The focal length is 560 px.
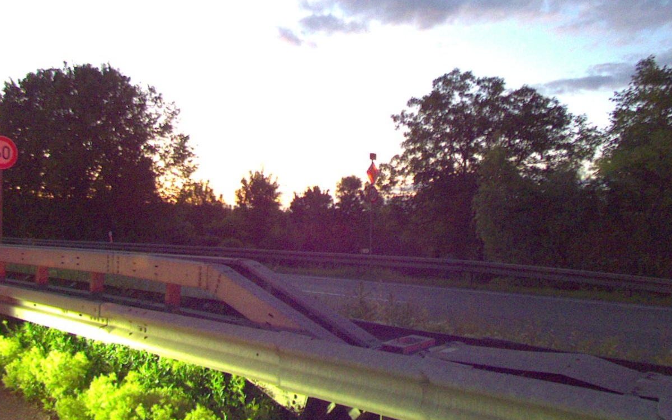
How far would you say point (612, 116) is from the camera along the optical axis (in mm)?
17920

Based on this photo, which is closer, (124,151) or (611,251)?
(611,251)

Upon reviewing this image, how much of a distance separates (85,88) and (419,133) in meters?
20.8

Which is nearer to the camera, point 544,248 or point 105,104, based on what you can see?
point 544,248

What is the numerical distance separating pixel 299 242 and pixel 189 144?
10.2m

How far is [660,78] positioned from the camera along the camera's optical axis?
15520mm

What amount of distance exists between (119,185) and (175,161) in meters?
3.77

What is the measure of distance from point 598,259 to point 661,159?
466 centimetres

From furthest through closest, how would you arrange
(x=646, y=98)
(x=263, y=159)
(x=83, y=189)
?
(x=263, y=159), (x=83, y=189), (x=646, y=98)

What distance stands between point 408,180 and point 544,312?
2480 centimetres

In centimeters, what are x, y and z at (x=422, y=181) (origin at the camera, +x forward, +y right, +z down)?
(3206, 486, -157)

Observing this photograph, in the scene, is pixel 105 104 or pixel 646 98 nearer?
pixel 646 98

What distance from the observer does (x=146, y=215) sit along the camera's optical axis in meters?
36.4

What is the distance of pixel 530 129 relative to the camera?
3233cm

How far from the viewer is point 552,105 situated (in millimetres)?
35614

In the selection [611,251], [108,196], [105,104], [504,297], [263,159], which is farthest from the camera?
[263,159]

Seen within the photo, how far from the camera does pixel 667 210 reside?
16.5 meters

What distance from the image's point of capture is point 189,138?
3814cm

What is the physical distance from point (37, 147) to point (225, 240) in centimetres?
2734

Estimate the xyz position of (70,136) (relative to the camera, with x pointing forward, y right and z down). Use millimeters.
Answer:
(32598, -15938, -4262)

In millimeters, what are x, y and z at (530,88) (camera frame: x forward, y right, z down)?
(33881, 11565, -7051)

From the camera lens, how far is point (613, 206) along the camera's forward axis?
59.8 feet

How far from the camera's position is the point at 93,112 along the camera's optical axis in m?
33.8
